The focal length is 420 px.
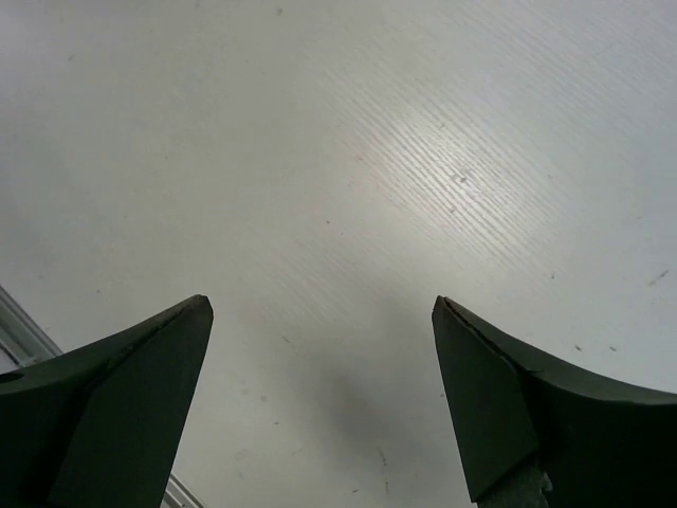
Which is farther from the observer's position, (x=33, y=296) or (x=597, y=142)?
(x=33, y=296)

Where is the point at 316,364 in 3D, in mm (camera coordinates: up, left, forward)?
(-80, 17, 320)

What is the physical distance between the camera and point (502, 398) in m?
0.088

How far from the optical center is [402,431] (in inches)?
12.19

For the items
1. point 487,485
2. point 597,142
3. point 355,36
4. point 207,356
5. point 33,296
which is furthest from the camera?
point 33,296

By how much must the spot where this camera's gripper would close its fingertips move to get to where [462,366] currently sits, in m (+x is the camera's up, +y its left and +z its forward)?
(-0.013, -0.041, -0.033)

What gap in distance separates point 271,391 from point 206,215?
149 millimetres

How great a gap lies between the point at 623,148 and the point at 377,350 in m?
0.217

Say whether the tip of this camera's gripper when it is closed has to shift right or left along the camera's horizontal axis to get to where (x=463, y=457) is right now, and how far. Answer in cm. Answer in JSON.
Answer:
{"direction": "right", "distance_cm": 4.2}

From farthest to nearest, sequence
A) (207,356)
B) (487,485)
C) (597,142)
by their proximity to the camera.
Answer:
(207,356)
(597,142)
(487,485)

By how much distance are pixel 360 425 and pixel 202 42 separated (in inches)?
12.75

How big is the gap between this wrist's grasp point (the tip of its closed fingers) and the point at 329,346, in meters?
0.175

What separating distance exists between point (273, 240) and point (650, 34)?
0.949ft

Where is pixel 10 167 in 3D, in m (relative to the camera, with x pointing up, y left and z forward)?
(0.083, 0.295, 0.367)

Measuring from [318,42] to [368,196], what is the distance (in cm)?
12.1

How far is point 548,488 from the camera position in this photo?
0.072 meters

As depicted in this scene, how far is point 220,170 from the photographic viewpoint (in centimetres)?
32.8

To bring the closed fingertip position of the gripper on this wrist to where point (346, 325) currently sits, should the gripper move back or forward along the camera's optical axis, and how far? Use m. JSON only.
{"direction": "forward", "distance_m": 0.165}

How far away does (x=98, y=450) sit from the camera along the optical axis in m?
0.081

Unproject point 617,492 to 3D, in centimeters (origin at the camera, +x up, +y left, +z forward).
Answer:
(-3.2, -3.9, 5.7)

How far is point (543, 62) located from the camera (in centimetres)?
27.8

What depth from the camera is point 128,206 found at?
0.346 m

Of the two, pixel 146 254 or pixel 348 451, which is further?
pixel 146 254

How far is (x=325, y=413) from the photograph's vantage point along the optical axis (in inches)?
12.63

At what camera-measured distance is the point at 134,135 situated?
341mm

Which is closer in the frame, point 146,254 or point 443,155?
point 443,155

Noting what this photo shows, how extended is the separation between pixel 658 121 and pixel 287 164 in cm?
25.3
